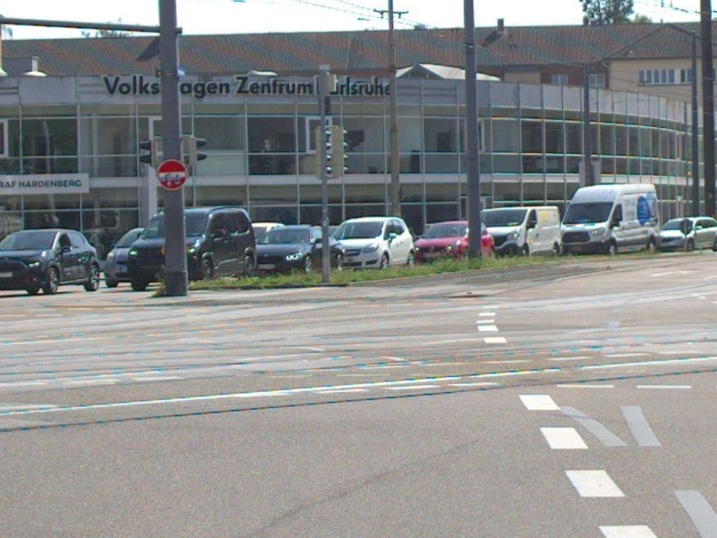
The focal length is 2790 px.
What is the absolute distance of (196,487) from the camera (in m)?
16.3

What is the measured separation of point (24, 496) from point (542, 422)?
5.80 meters

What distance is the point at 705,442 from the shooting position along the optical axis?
63.1ft

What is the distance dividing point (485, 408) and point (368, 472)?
4.65 m

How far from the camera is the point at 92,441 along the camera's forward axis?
1911cm

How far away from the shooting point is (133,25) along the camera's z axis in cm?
5613

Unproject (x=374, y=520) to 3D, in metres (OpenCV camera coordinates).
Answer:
(0.09, 1.32, 14.76)

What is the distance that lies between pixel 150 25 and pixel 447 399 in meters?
34.1

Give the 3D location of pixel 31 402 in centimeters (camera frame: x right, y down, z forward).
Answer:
(-275, 111, 2342)

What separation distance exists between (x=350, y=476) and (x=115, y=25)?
39823 millimetres

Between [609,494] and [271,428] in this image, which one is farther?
[271,428]

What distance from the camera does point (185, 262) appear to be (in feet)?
205

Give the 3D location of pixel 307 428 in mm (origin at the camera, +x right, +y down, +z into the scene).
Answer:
(-369, 1152, 20250)

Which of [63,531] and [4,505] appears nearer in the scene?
[63,531]

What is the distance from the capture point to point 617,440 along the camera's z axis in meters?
19.3

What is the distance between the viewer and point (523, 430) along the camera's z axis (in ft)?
65.9

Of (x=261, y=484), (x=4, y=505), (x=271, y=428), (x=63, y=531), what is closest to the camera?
(x=63, y=531)

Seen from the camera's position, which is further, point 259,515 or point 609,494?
point 609,494

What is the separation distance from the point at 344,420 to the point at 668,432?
250 centimetres

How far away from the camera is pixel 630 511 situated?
49.7 ft

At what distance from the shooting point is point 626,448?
18.8m

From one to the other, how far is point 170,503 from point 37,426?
5005 mm

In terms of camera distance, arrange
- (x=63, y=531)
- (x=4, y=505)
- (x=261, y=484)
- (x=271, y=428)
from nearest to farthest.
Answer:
(x=63, y=531)
(x=4, y=505)
(x=261, y=484)
(x=271, y=428)
